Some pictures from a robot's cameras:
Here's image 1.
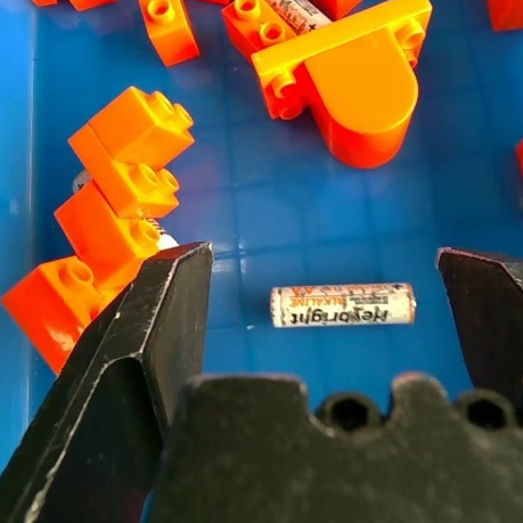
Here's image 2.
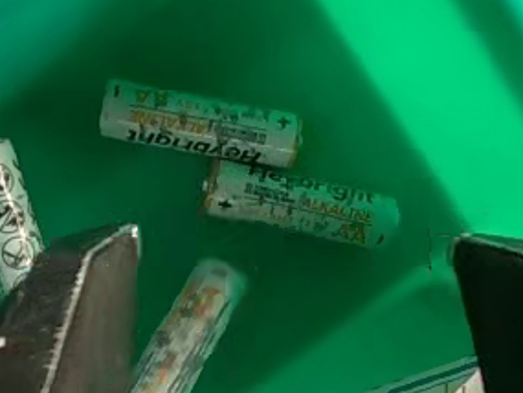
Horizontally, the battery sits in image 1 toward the right.
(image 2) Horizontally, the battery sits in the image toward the left.
